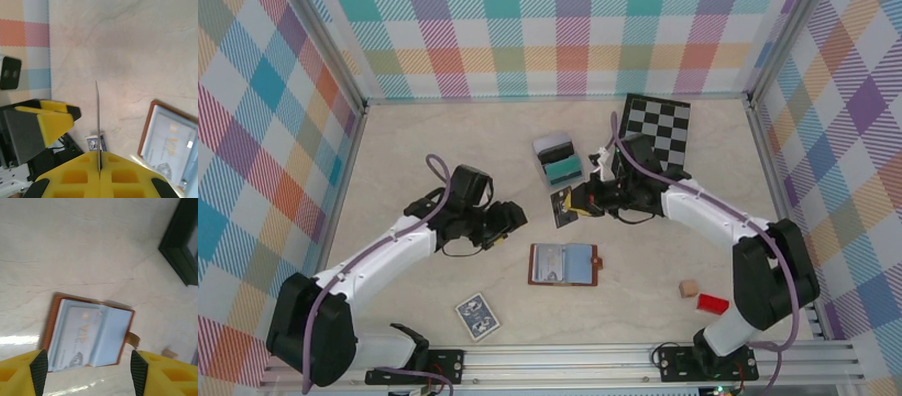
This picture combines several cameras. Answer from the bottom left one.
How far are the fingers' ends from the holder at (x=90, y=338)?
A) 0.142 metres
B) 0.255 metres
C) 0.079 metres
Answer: A
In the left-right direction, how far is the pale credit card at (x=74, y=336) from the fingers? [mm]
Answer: left: 18 millimetres
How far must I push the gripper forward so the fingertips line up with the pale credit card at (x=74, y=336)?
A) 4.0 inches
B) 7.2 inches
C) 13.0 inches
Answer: A
